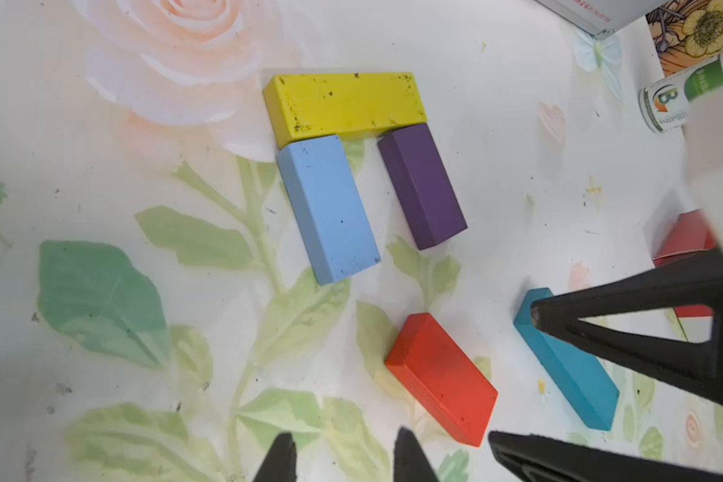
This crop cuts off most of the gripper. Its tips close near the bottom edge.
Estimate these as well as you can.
Lateral offset, tool tip to the darker blue block located at (571, 368)? [cm]
Answer: 13.8 to the right
Verify: TCP axis passes within 4 cm of the red block located at (439, 375). Yes or no?
Answer: No.
How far is the red block located at (439, 375) in front of your fingers, counting only the direction they point? [cm] Just the number.
Answer: 8.6
